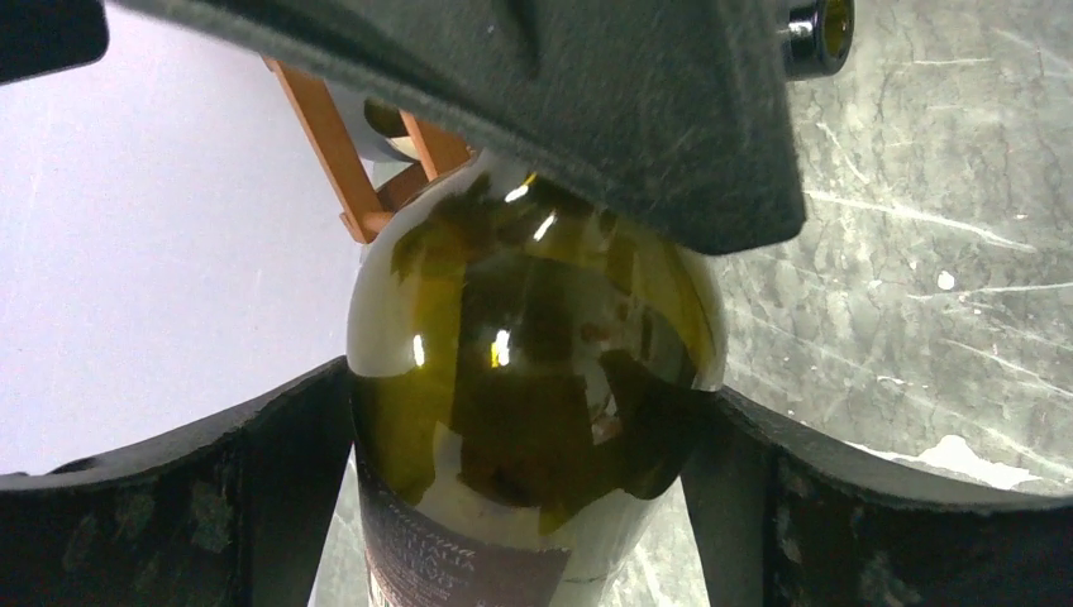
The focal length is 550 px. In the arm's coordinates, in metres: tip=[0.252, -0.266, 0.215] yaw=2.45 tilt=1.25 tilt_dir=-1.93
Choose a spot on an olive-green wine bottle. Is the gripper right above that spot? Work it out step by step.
Olive-green wine bottle: at (538, 335)
Going straight down, the gripper lands at: (790, 403)
Offset right in the picture ~ 0.054 m, ignoring height (the point only appears left of the landing spot because of the viewpoint)
Offset up in the picture ~ -0.003 m
Picture right, in the arm's axes = (cos(yaw), sin(yaw)) = (cos(2.45), sin(2.45)) = (-0.770, 0.638)
Picture up, in the arm's axes = (-sin(yaw), cos(yaw)) = (-0.638, -0.770)
Move = offset right * picture right + offset up * picture up = 0.054 * (-0.770, 0.638) + (-0.003) * (-0.638, -0.770) = (-0.040, 0.037) m
Target = tip + move = (0.252, -0.266) + (-0.040, 0.037) = (0.212, -0.229) m
Length of the move = sqrt((-0.040)**2 + 0.037**2) = 0.054 m
Lined up (within 0.02 m)? 0.054 >= 0.02, so no
